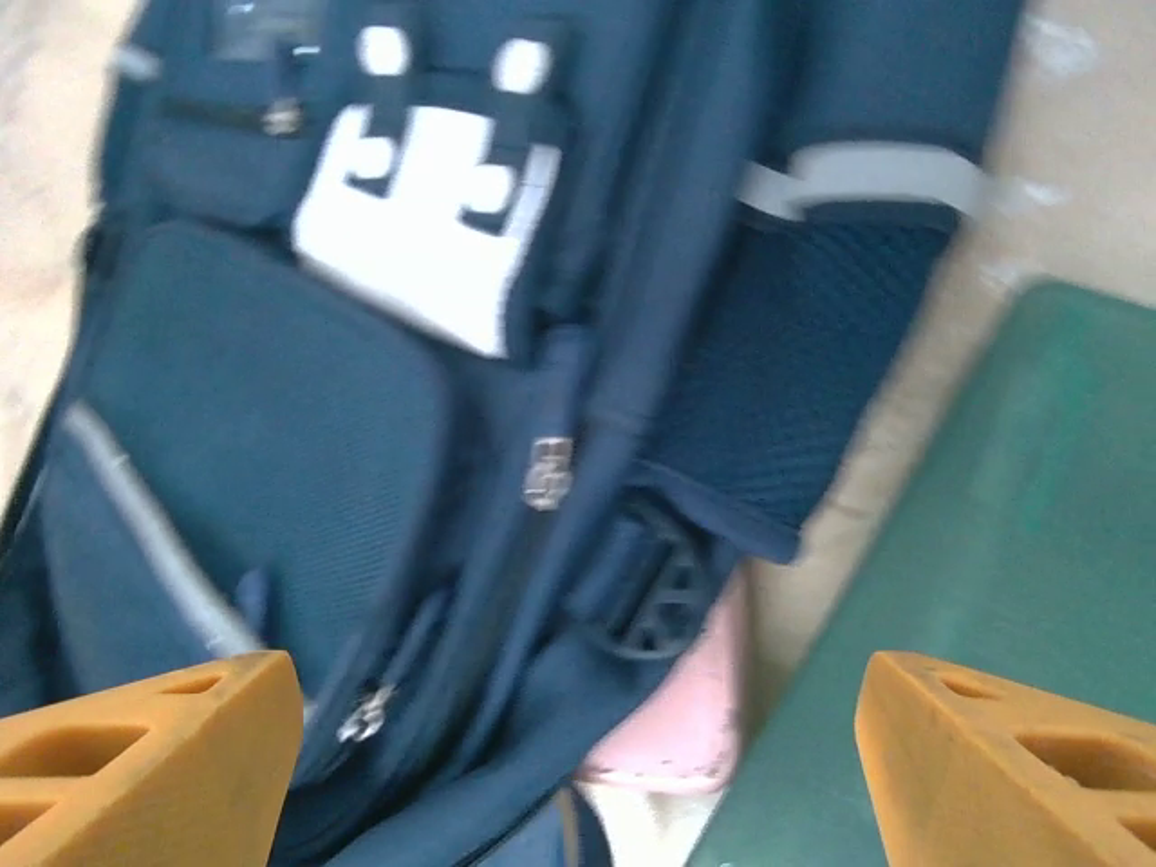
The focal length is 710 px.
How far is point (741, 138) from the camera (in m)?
0.162
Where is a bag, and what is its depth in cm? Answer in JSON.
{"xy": [447, 387], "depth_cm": 19.4}
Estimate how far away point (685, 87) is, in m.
0.171
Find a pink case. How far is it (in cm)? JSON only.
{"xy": [680, 745], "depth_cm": 19.5}
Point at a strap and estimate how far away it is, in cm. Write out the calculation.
Location: (840, 170)
Edges: (742, 183), (984, 177)
Span in the image = sqrt((984 - 742)**2 + (183 - 177)**2) = 242 px
Real span ~ 4.9 cm
Distance = focal length * real span / span in the image = 710 * 4.9 / 242 = 14.4 cm
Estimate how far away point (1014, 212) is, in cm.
18.9
